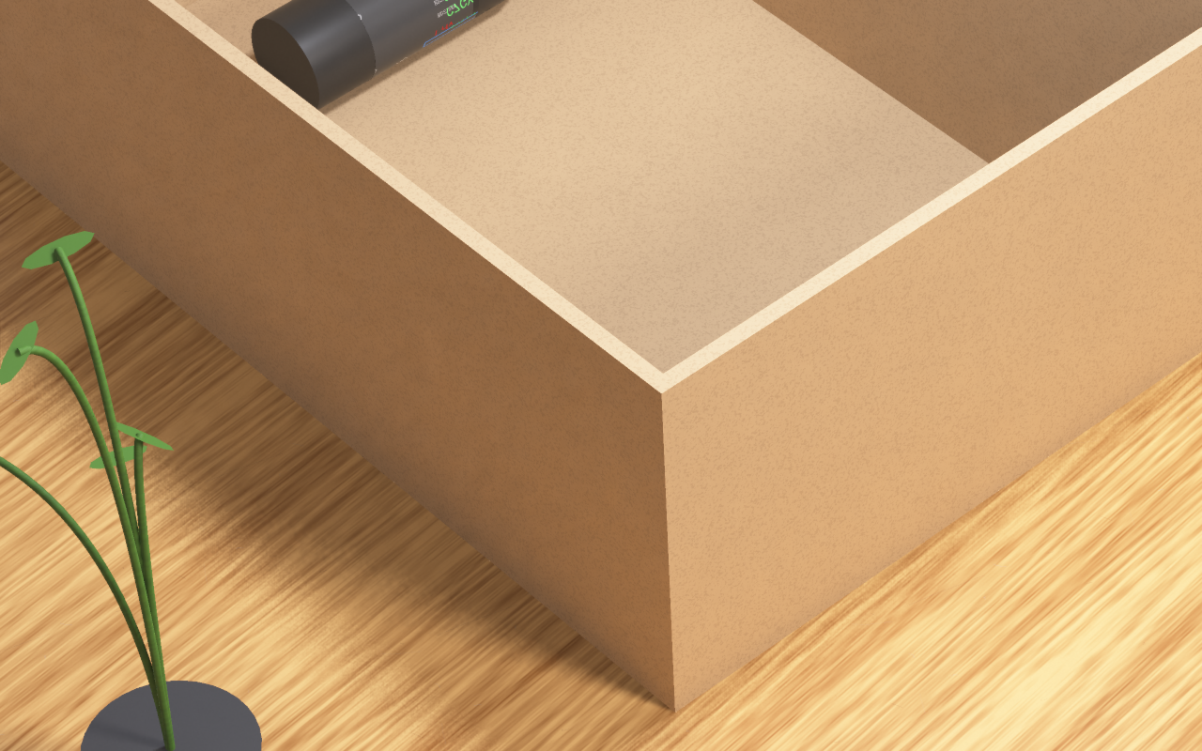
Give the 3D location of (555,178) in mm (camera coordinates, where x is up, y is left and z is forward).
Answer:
(108, 25, 2741)

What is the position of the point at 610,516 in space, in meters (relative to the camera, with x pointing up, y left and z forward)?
(-0.068, -0.005, 2.411)

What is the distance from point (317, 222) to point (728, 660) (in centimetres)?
29.9

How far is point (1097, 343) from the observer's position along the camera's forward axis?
2551mm

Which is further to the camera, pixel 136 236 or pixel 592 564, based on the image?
pixel 136 236

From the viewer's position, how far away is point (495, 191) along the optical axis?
2.735 m

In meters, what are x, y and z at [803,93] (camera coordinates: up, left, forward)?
(0.157, -0.112, 2.783)

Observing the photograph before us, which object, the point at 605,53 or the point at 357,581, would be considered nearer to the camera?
the point at 357,581

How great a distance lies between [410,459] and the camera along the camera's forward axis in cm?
255.3

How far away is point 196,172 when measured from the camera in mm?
2582

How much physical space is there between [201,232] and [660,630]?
36.0 centimetres

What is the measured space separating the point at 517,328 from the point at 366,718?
221 millimetres

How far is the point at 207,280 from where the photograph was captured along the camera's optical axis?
2.639 metres

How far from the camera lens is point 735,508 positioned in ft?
7.881

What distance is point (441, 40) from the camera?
282.8 cm

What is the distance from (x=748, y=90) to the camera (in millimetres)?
2787

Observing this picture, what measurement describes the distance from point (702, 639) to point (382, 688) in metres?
0.164

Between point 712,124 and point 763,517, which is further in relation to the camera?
point 712,124

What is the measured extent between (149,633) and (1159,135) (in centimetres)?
57.2

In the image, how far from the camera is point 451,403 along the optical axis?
248.5 centimetres

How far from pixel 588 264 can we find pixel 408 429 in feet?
0.649
